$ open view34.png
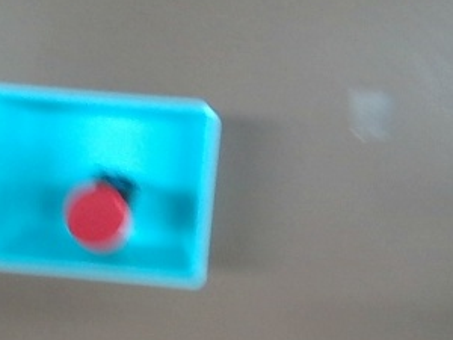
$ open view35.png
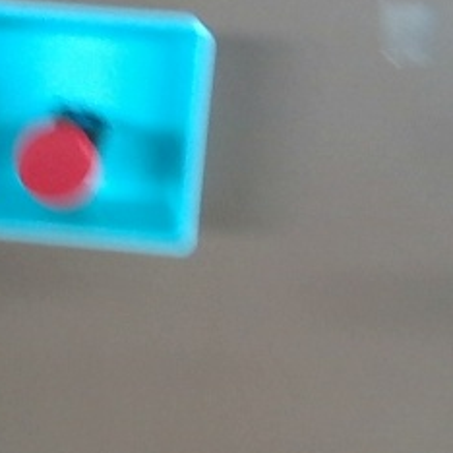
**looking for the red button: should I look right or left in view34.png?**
left

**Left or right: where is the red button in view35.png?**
left

